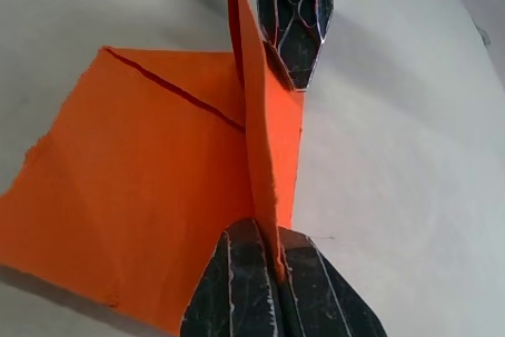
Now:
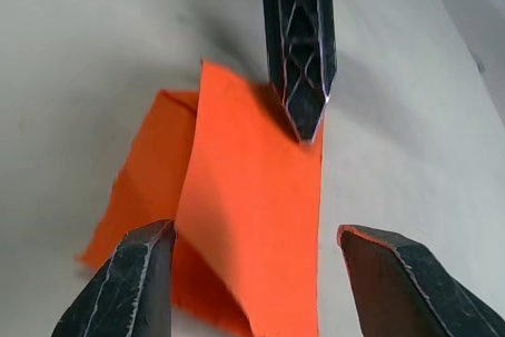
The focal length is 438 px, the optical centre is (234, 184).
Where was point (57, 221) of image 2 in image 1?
out of view
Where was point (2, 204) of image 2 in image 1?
out of view
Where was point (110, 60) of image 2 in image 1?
[36, 10]
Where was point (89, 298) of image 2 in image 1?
on the gripper
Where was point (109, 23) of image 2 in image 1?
out of view
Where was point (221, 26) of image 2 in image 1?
out of view
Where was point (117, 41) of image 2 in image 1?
out of view
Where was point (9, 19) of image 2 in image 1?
out of view
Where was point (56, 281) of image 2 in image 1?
out of view
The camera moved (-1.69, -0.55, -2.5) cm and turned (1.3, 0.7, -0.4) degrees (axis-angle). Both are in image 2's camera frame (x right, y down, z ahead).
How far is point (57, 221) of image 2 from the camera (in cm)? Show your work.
Match in image 1: out of view, so can't triangulate
Depth ≈ 11.5 cm
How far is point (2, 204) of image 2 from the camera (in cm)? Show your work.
Match in image 1: out of view, so can't triangulate
Depth ≈ 11.0 cm
